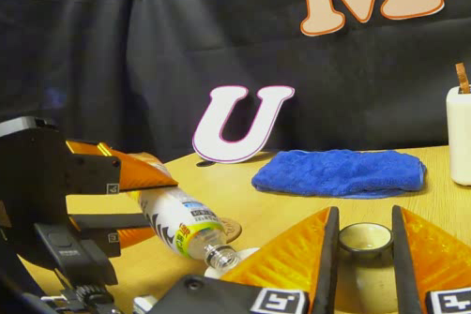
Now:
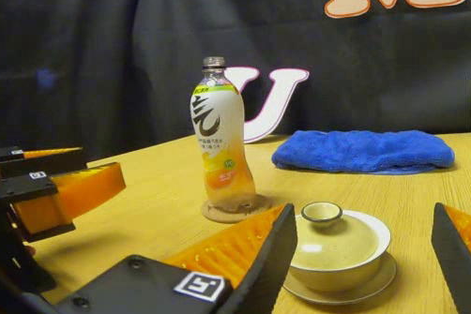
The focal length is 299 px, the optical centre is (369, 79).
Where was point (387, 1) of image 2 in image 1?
[362, 15]
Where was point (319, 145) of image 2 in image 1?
[296, 168]
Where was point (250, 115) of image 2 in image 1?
[240, 135]
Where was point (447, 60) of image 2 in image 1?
[428, 71]
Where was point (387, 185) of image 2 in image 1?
[354, 209]
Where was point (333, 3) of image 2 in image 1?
[308, 21]
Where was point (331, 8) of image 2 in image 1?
[307, 26]
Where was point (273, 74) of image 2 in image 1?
[261, 92]
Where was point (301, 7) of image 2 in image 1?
[280, 26]
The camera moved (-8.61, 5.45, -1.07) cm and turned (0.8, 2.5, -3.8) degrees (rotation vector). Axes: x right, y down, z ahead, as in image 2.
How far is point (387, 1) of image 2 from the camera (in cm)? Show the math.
Same point in image 1: (362, 15)
Lens distortion: too large to triangulate
Estimated depth ≈ 77.8 cm
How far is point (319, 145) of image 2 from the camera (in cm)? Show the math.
Same point in image 1: (296, 168)
Lens distortion: too large to triangulate
Estimated depth ≈ 57.9 cm
